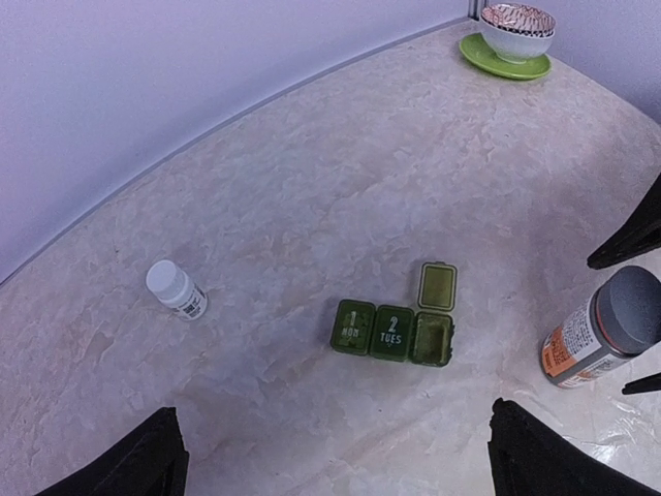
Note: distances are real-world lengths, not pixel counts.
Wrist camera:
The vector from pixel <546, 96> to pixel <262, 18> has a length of 40.9 cm.
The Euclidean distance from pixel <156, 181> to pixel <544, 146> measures 47.7 cm.
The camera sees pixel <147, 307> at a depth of 32.1 cm.
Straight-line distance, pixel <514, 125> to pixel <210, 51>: 39.9 cm.
